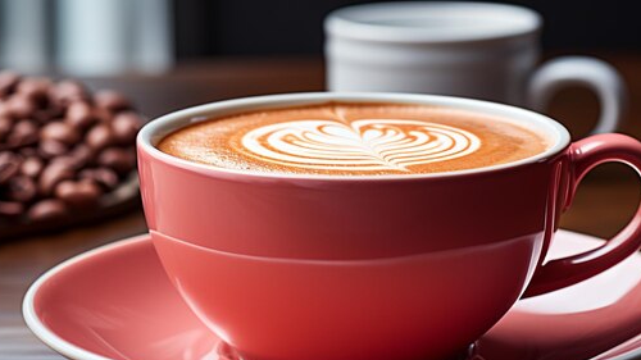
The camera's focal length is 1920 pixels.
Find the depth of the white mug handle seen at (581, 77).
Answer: It's roughly 70.6 cm from the lens.
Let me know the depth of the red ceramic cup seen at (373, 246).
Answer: That's 40.8 cm.
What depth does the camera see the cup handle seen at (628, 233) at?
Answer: It's about 45.1 cm away.
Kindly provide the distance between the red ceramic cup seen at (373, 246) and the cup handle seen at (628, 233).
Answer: The distance is about 7.4 cm.
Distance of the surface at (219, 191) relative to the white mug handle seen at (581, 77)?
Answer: The distance is about 31.8 cm.
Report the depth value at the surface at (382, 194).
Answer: 40.3 cm from the camera.
